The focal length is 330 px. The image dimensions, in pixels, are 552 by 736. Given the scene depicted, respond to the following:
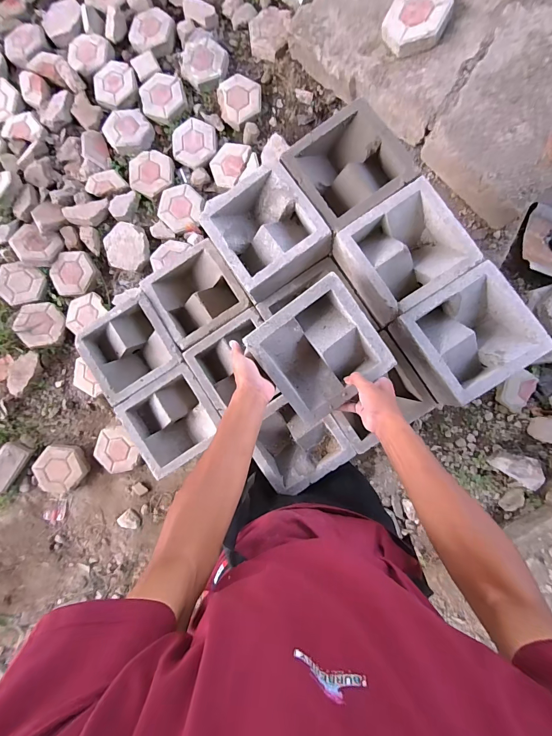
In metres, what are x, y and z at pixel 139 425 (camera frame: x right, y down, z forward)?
(-0.324, 0.137, 0.772)

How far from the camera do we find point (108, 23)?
1.55m

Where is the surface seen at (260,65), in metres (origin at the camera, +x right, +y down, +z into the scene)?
(-0.069, -1.378, 1.488)

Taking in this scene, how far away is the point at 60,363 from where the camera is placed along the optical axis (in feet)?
4.84

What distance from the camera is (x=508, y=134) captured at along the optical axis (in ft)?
3.53

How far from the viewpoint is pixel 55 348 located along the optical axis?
1458mm

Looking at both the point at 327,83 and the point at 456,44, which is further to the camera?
the point at 327,83

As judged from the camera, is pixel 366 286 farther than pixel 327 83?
No

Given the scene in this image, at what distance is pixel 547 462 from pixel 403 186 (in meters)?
1.21

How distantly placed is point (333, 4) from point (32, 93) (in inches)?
56.90

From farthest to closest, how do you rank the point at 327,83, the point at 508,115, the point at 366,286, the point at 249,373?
the point at 327,83 > the point at 508,115 > the point at 366,286 > the point at 249,373

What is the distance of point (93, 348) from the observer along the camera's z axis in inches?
30.64

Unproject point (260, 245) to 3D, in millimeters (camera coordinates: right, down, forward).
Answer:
(-31, -252, 671)

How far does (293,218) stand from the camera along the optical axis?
69.9cm

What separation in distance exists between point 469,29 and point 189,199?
1.17 m

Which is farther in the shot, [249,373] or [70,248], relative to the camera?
[70,248]

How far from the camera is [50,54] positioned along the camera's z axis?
1563mm

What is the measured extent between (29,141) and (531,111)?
6.771ft

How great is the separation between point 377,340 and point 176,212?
129.1 cm

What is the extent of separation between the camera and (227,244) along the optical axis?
0.66 metres

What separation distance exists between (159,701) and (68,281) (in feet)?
5.46

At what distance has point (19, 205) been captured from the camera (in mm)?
1503

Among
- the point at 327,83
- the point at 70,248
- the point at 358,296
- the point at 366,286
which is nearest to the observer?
the point at 366,286
